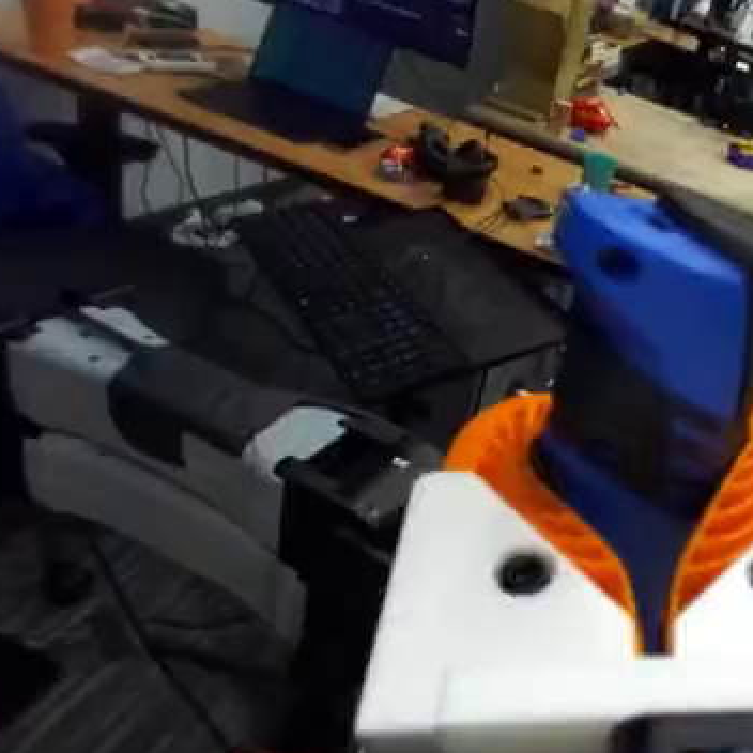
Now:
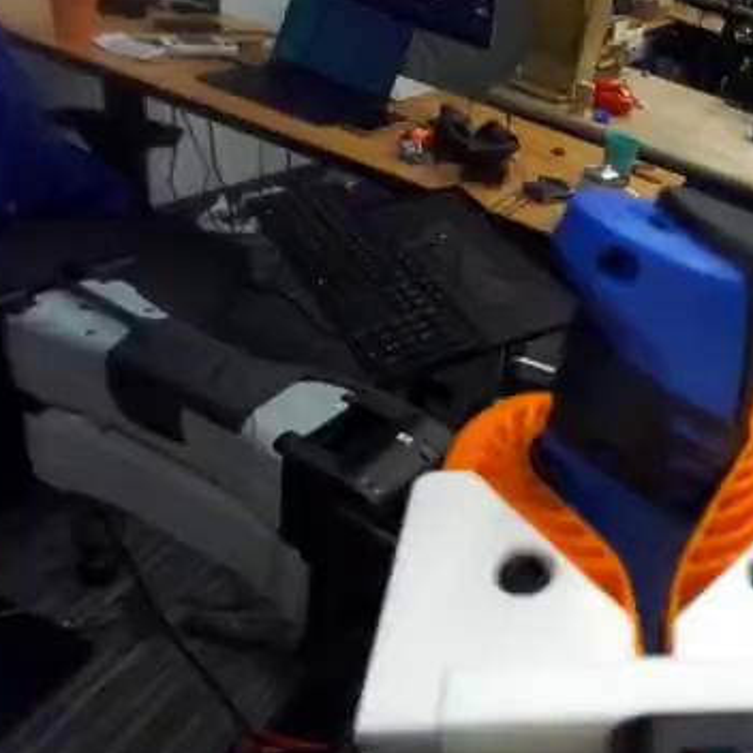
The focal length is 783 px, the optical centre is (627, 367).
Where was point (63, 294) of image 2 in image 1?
[64, 320]
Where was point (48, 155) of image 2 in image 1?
[21, 168]
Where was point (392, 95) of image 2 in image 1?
[371, 112]
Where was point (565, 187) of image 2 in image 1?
[545, 206]
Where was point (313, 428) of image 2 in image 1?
[311, 454]
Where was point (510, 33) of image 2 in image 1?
[488, 52]
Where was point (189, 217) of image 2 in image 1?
[163, 231]
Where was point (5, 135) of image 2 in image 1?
out of view
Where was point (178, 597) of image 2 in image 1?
[149, 617]
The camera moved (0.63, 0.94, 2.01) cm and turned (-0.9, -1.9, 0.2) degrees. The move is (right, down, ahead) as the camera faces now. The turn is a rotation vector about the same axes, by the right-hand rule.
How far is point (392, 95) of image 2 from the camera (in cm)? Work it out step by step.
In image 1: (371, 112)
Lens distortion: small
With the camera's turn undone = (371, 112) rotated by (0.9, 1.9, -0.2) degrees = (397, 102)
Disparity in y = 102 − 95 = 7 px, too small to triangulate
Estimated depth ≈ 186.8 cm
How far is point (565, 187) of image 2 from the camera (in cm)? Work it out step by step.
In image 1: (545, 206)
Lens distortion: small
With the camera's turn undone = (545, 206) rotated by (0.9, 1.9, -0.2) degrees = (570, 194)
Disparity in y = 194 − 187 = 7 px, too small to triangulate
Estimated depth ≈ 161.8 cm
